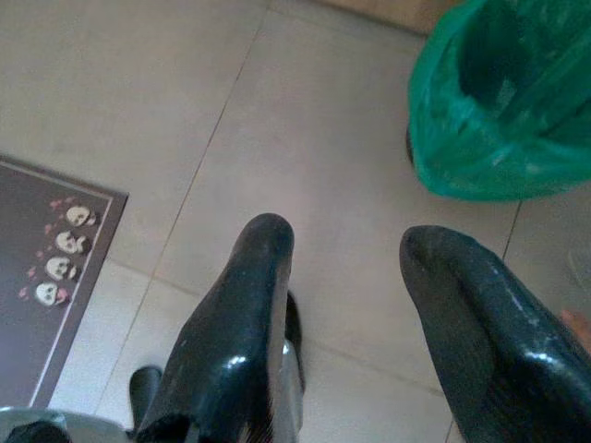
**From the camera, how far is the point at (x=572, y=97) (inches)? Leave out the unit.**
19.3

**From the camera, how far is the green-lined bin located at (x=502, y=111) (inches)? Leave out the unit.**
22.0

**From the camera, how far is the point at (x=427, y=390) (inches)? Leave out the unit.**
25.1

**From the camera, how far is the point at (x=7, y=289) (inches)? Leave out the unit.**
27.1

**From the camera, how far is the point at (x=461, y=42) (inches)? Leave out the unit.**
17.8

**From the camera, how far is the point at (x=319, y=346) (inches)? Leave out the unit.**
25.8

